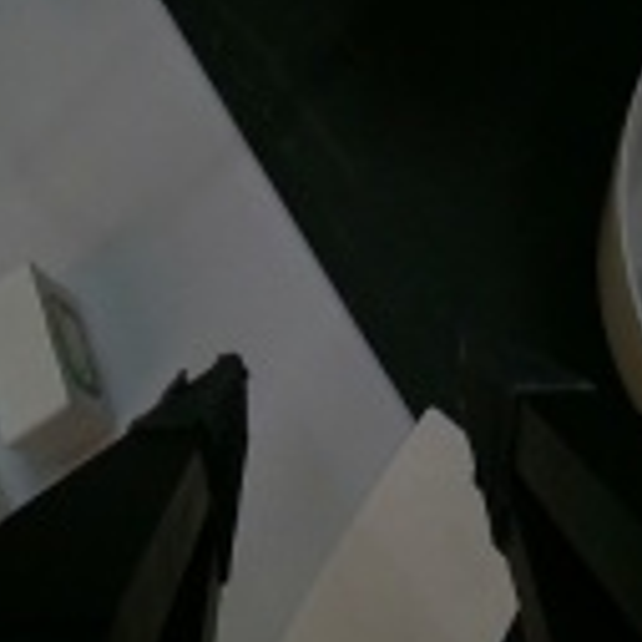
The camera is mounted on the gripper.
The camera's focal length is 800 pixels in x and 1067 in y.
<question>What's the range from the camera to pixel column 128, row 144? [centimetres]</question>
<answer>26.9</answer>
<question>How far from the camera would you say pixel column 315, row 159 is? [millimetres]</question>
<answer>261</answer>
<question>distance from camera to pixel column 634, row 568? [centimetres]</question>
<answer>9.0</answer>
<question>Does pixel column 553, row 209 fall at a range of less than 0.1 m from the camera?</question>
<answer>No</answer>
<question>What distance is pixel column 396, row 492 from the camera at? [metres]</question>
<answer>0.234</answer>
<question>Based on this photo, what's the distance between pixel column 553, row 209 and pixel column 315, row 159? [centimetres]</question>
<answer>7.7</answer>
